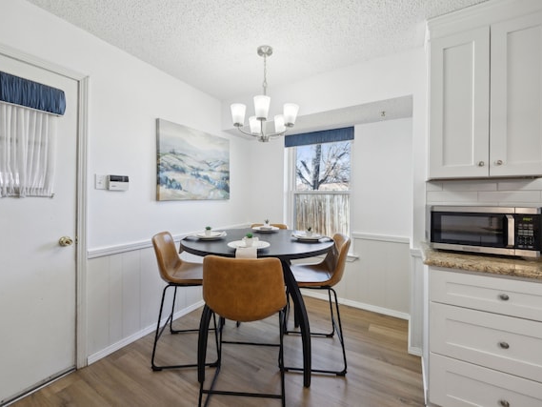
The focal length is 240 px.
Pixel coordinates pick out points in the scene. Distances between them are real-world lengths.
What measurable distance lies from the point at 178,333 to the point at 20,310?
1175mm

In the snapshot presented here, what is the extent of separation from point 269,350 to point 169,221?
1.53m

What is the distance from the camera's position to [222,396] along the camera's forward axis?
5.08 feet

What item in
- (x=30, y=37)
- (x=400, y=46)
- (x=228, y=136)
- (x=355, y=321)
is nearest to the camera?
(x=30, y=37)

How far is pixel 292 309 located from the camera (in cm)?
281

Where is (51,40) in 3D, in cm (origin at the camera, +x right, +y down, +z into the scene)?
(-150, -112, 163)

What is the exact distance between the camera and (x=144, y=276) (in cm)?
224

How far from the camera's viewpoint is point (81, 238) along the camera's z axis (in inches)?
69.8

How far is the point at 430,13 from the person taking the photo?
66.5 inches

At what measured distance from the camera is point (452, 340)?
4.56 ft

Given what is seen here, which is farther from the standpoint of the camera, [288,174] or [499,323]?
[288,174]

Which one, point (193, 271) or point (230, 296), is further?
point (193, 271)

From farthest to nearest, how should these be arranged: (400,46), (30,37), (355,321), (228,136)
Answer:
(228,136) > (355,321) > (400,46) > (30,37)

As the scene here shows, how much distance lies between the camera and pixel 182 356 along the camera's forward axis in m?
1.93

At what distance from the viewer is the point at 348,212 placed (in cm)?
313

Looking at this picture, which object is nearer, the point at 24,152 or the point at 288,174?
the point at 24,152

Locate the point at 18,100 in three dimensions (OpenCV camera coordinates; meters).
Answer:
(-1.56, -0.63, 1.45)

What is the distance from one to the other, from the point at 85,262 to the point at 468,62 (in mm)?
2978

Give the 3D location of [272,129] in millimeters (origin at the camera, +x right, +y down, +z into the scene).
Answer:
(18, -940, 3088)

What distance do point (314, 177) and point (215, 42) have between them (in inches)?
79.4

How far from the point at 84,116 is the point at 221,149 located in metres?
1.51

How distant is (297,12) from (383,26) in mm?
655

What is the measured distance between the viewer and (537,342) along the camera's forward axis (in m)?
1.22
